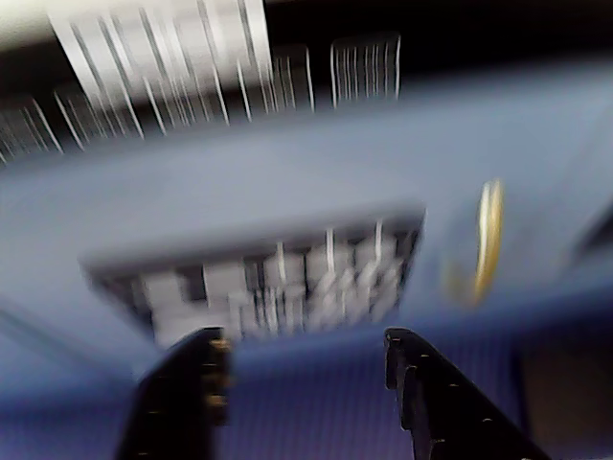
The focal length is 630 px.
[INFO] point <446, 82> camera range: 293 mm
